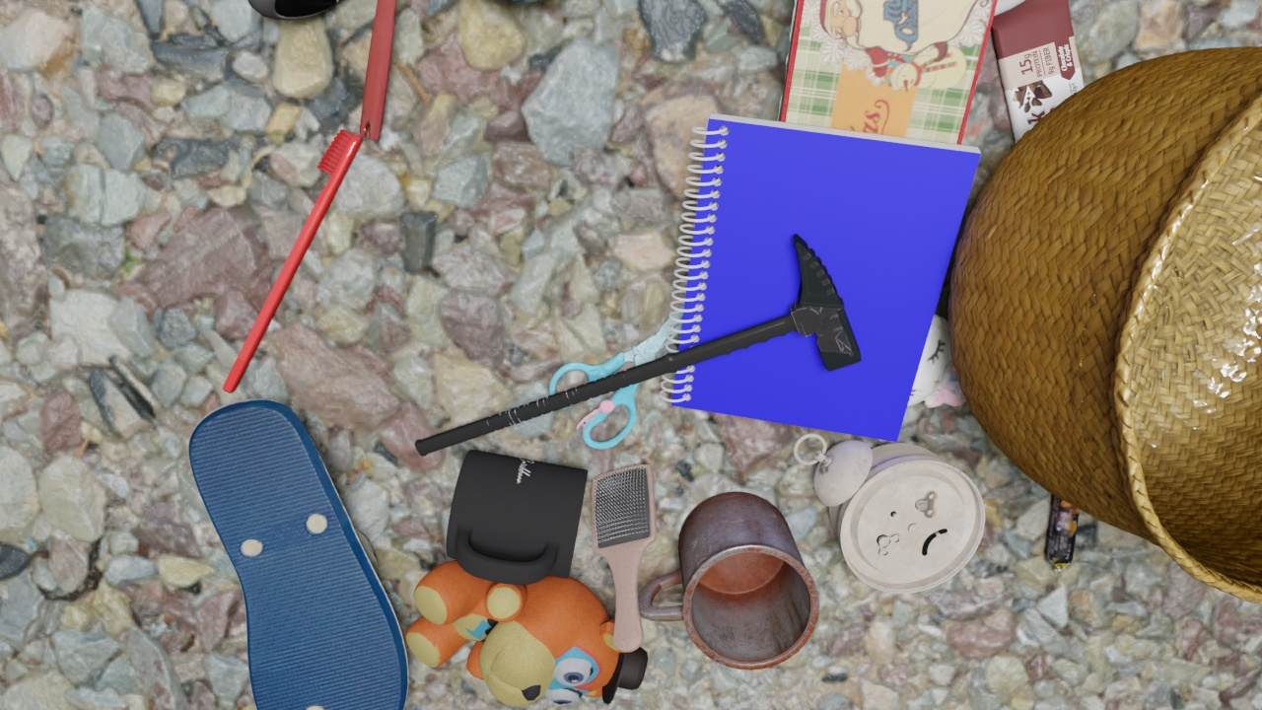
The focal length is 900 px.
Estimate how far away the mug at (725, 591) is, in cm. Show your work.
Edges: (678, 536), (816, 624)
Actual size across the view ~ 11.6 cm
Size in the image = sqrt((816 - 678)**2 + (624 - 536)**2) = 164 px
Depth = focal length * actual size / size in the image = 900 * 11.6 / 164 = 63.7 cm
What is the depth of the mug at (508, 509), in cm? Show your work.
Edges: (450, 510), (577, 532)
Actual size across the view ~ 9.0 cm
Size in the image = sqrt((577 - 450)**2 + (532 - 510)**2) = 129 px
Depth = focal length * actual size / size in the image = 900 * 9.0 / 129 = 62.8 cm
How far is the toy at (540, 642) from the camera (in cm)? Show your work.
Edges: (409, 626), (647, 661)
Actual size across the view ~ 17.6 cm
Size in the image = sqrt((647 - 409)**2 + (661 - 626)**2) = 241 px
Depth = focal length * actual size / size in the image = 900 * 17.6 / 241 = 65.7 cm
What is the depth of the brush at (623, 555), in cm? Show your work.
Edges: (622, 467), (627, 652)
Actual size across the view ~ 13.0 cm
Size in the image = sqrt((627 - 622)**2 + (652 - 467)**2) = 185 px
Depth = focal length * actual size / size in the image = 900 * 13.0 / 185 = 63.2 cm
